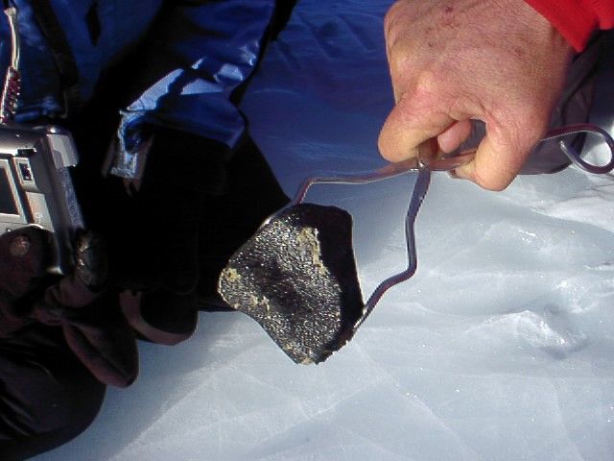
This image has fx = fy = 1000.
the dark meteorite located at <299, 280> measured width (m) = 0.09
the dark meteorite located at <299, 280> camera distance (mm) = 536
